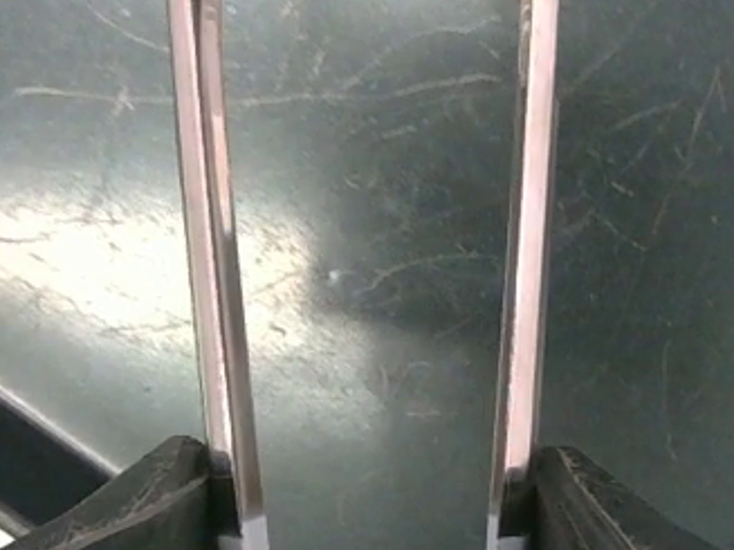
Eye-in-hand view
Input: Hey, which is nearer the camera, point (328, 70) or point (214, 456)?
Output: point (214, 456)
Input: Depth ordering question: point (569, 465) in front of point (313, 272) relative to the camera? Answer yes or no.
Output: yes
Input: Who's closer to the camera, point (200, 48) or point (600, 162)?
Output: point (200, 48)
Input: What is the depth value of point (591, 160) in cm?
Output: 22.5 cm
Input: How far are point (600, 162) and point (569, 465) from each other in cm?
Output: 11.6 cm
